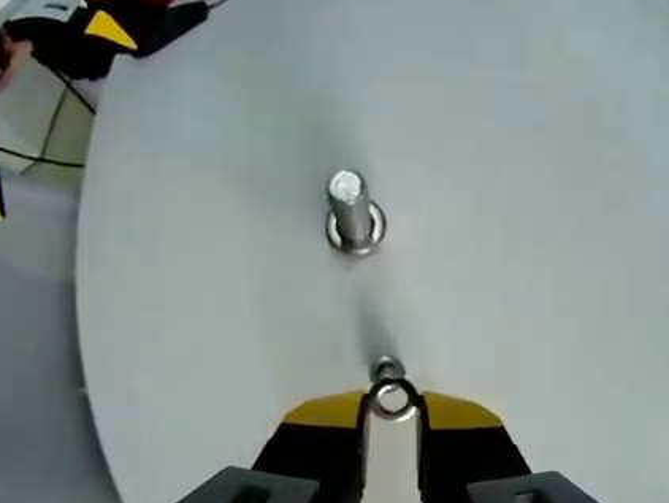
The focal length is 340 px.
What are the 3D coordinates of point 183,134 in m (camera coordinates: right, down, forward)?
(-0.136, -0.102, 0.265)

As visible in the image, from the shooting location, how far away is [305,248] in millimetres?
217

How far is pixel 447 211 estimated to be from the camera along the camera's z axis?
212 millimetres

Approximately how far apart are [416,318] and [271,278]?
3.68 inches

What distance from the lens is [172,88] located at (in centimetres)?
28.9

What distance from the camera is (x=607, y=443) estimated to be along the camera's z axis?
14.5 centimetres

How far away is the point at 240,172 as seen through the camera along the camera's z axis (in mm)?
242

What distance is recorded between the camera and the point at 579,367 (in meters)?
0.167

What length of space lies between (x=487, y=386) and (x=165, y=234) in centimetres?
24.7

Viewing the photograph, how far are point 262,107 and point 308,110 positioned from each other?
41 mm

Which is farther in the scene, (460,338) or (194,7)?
(194,7)

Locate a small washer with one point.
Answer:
[397, 399]

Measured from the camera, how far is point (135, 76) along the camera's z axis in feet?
1.021

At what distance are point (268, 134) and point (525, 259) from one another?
0.209m

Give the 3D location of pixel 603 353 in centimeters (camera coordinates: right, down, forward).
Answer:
(17.8, 7.1, 16.6)

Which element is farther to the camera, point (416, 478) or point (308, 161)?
point (308, 161)

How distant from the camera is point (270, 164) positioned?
0.789 feet
